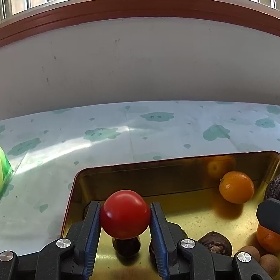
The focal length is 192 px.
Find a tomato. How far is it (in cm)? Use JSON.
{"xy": [125, 213], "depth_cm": 10.4}
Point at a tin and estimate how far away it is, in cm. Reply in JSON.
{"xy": [89, 178], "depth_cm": 18.3}
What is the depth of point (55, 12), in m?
0.404
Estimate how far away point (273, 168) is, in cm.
18.2
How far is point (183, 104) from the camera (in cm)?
42.3
